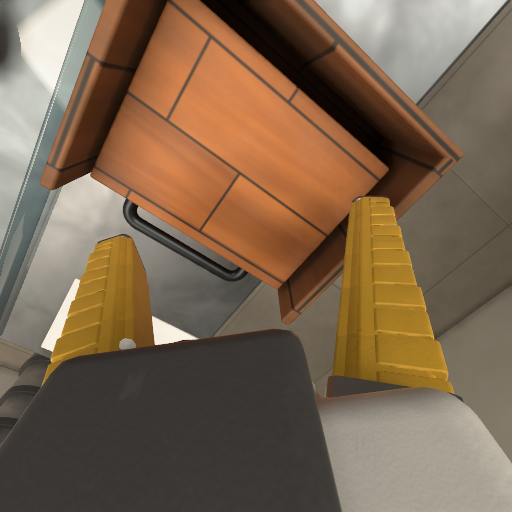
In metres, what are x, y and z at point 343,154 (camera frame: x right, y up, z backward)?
(0.055, 0.063, -0.181)

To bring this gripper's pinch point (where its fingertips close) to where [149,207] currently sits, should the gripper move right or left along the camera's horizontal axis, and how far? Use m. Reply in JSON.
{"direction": "left", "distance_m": 0.065}

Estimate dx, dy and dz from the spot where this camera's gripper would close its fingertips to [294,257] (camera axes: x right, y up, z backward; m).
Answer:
(0.036, -0.012, -0.048)

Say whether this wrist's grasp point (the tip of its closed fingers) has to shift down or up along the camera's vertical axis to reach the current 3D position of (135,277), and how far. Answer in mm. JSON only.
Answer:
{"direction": "down", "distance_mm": 20}

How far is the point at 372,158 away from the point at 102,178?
173 millimetres

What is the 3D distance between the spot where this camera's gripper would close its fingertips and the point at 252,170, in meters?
0.047

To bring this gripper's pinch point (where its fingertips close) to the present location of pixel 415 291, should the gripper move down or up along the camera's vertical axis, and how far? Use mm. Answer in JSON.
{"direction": "down", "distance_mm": 21}

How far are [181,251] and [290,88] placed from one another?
137 millimetres

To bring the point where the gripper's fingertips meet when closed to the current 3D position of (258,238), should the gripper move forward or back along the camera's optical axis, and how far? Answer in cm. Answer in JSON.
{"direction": "forward", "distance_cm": 4.0}

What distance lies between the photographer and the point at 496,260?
119.8 cm

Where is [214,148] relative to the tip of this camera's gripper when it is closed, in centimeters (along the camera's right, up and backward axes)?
(-1.8, 5.5, -1.0)

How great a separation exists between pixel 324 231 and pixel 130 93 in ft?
0.483

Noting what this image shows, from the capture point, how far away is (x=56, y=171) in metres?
0.157

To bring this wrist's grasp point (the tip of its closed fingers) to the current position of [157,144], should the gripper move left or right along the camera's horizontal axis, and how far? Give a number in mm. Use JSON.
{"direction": "left", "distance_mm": 53}

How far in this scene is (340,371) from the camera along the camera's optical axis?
0.221 feet

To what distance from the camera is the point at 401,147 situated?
0.198 metres

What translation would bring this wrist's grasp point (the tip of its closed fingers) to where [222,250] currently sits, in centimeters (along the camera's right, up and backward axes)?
(-1.7, -0.7, -4.4)

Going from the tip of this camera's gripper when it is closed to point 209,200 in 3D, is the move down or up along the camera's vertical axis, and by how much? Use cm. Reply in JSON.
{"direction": "up", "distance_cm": 2.6}

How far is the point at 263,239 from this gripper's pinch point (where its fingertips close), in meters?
0.042

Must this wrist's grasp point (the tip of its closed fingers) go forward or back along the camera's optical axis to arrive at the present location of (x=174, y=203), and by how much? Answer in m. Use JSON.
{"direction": "forward", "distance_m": 0.027}
